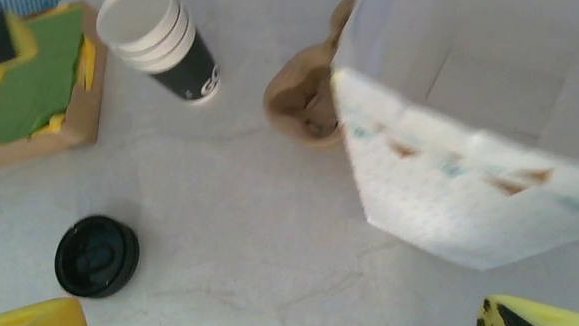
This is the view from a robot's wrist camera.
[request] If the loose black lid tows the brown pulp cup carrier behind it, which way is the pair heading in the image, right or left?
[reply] left
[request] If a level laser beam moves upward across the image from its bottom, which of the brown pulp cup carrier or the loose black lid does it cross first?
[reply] the loose black lid
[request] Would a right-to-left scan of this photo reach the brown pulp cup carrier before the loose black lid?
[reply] yes
